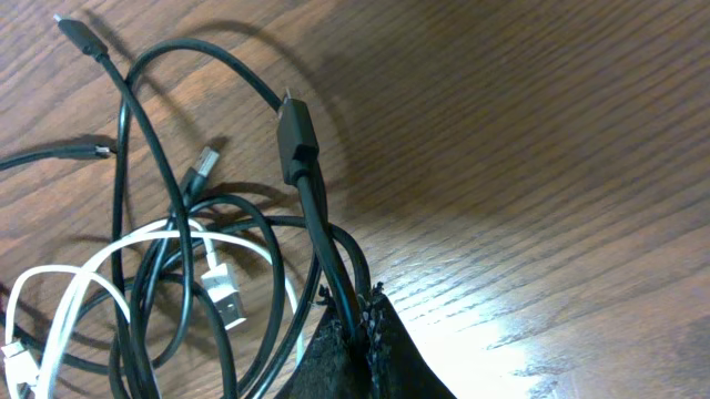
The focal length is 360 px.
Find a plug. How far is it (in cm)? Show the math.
Pixel: (220, 277)
Edge pixels: (213, 268), (240, 322)
Size in the image = √((240 − 213)² + (322 − 268)²) = 60 px
Physical size ≈ 2.9 cm
Distance = focal length × physical size / size in the image = 360 × 2.9 / 60 = 17.4 cm
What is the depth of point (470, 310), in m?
0.153
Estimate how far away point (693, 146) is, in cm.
13.4
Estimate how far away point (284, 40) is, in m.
0.166
